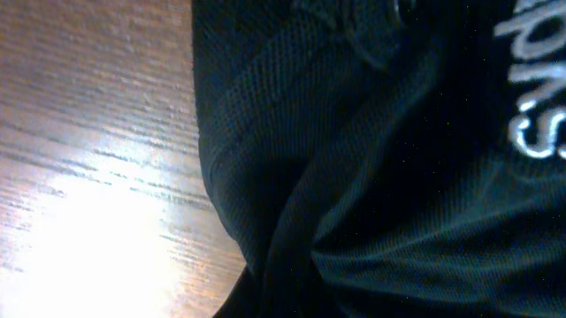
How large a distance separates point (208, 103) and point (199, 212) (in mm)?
42

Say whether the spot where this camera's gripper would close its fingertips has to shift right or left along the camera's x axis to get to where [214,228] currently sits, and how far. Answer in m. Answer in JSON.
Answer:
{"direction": "left", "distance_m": 0.024}

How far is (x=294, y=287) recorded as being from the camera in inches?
2.72

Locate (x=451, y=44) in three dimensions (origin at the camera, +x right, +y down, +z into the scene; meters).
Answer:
(0.041, -0.028, 0.070)

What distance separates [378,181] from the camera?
3.30 inches

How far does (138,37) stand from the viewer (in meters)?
0.082

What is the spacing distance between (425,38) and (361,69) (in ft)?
0.055

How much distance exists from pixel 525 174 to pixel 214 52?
0.290ft

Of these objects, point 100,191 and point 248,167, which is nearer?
point 248,167

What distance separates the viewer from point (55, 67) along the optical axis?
8.7 centimetres

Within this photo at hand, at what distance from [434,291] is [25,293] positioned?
0.552 feet

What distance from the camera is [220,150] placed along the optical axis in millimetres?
80

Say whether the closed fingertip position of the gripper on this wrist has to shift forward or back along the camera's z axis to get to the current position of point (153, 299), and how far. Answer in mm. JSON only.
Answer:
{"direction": "forward", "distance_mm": 24}

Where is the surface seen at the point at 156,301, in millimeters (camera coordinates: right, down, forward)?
(-53, 60, 119)

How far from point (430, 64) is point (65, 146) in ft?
0.378

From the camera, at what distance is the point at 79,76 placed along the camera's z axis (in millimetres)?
88

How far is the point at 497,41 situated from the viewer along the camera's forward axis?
6.7cm

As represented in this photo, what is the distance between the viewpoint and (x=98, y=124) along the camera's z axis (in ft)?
0.304

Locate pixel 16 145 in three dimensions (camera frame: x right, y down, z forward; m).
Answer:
(-0.092, -0.005, 0.098)

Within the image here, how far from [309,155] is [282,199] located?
0.015 metres

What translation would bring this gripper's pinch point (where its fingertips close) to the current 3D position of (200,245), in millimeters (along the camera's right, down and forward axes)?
(-30, -2, 11)

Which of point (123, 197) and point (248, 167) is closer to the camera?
point (248, 167)

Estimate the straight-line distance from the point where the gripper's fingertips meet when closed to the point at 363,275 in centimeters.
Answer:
2.9

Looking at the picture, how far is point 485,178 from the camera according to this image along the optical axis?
2.97 inches
